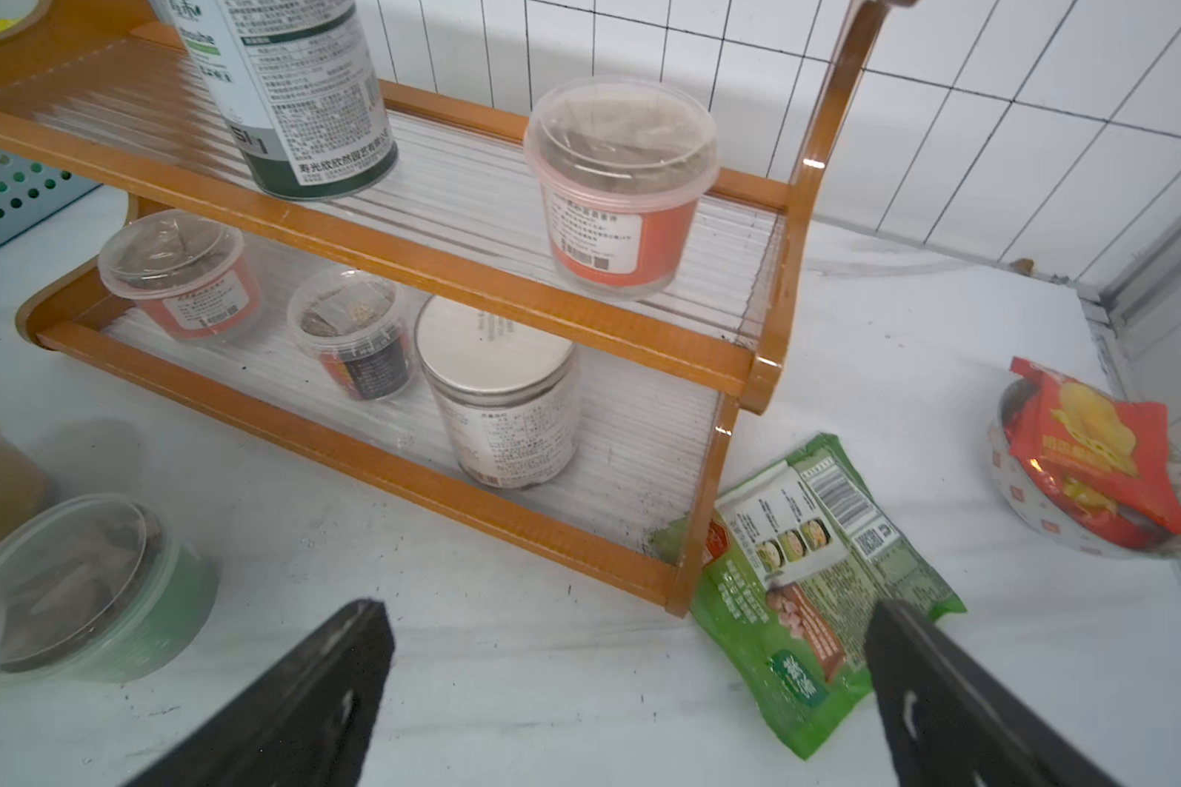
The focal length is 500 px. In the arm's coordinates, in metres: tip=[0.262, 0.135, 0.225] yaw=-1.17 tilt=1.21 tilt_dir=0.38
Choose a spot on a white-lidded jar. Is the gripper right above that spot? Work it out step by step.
White-lidded jar: at (501, 372)
Going straight down, the gripper lands at: (603, 758)
Offset right in the picture ≈ -0.060 m
Offset up in the picture ≈ 0.130 m
Picture right, in the arm's axes = (cos(yaw), sin(yaw)) = (cos(-1.17), sin(-1.17)) = (0.390, -0.921)
Picture up, in the arm's axes = (-sin(yaw), cos(yaw)) = (0.921, 0.390)
Move = offset right × picture right + offset up × picture up = -0.060 × (0.390, -0.921) + 0.130 × (0.921, 0.390) = (0.096, 0.106) m
New position = tip + move = (0.262, 0.135) + (0.096, 0.106) = (0.358, 0.241) m
Distance to move = √(0.096² + 0.106²) = 0.143 m
Lined up (within 0.02 m)? 0.143 ≥ 0.02, so no
